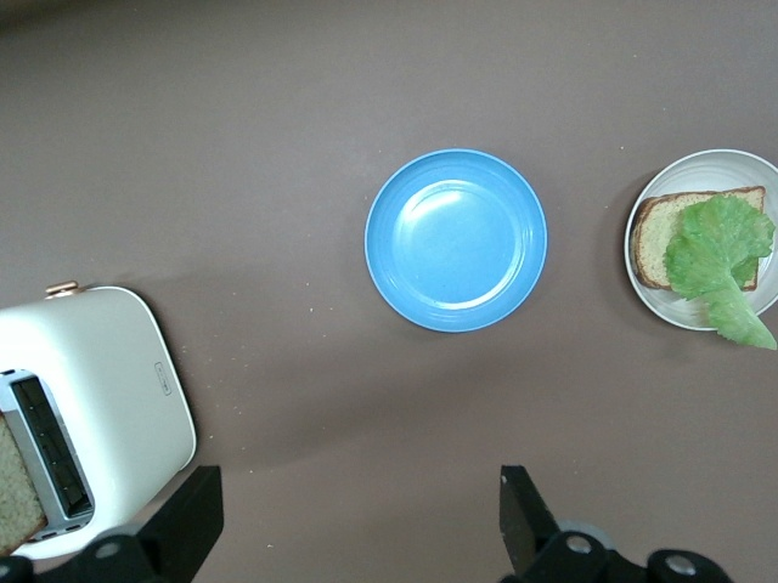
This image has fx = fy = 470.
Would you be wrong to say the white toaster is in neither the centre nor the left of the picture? yes
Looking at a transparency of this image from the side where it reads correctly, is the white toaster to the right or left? left
